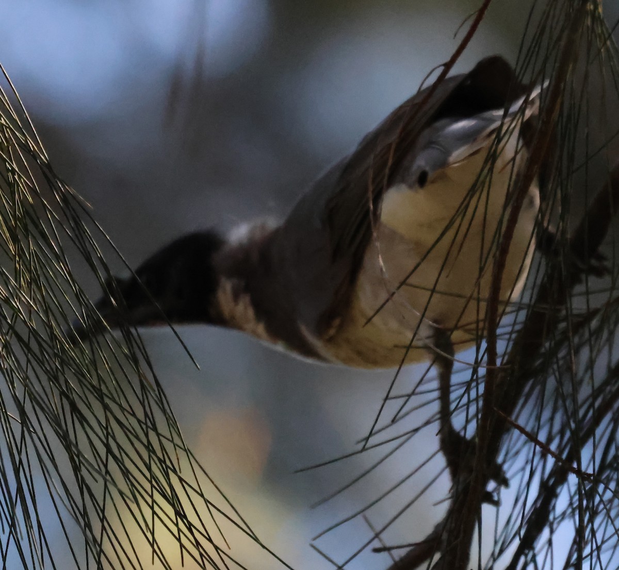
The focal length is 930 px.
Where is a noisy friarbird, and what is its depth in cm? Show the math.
Location: (369, 245)
Endpoints: (75, 338), (543, 167)
Apparent size = √((543 − 75)² + (338 − 167)²) = 498 px
True size ≈ 18.5 cm
Depth = focal length × true size / apparent size = 930 × 18.5 / 498 = 34.5 cm
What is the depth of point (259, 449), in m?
0.385
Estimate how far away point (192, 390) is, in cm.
38.0
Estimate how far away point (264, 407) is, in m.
0.391
